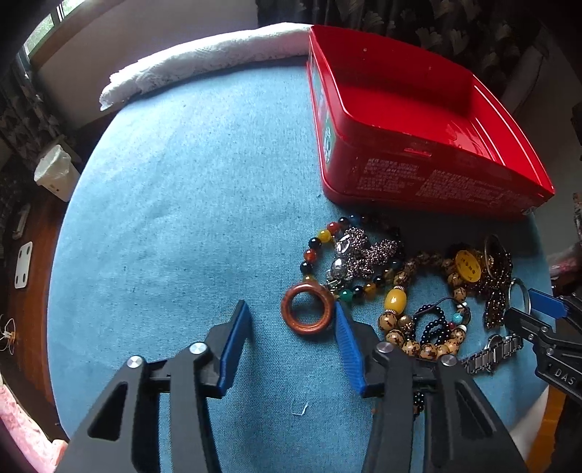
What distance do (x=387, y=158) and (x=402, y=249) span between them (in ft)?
0.203

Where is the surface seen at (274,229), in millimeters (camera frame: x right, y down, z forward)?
(-11, -11, 141)

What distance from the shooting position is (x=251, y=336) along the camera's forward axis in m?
0.117

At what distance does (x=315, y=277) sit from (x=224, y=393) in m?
0.084

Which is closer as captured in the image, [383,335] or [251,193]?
[383,335]

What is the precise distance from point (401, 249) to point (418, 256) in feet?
0.044

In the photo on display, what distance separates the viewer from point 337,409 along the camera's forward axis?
101 mm

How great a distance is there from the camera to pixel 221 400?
0.102 meters

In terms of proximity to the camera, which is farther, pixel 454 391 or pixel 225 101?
pixel 225 101

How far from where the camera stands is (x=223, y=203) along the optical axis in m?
0.147

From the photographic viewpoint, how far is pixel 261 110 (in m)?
0.184

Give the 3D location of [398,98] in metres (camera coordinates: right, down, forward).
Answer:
(0.134, -0.186, 0.209)

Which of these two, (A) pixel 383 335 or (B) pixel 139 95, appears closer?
(A) pixel 383 335

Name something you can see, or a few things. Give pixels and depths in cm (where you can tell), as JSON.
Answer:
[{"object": "blue denim-ish cloth", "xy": [181, 203], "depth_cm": 14.7}, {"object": "white lacy cloth", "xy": [204, 61]}, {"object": "window", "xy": [43, 31]}, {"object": "white lined bin", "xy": [54, 173]}, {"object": "copper ring", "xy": [307, 314]}]

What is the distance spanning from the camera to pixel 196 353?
69 mm

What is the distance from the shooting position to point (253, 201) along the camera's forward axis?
14.8 centimetres

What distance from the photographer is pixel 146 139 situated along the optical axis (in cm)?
17.5

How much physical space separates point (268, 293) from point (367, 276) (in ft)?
0.195
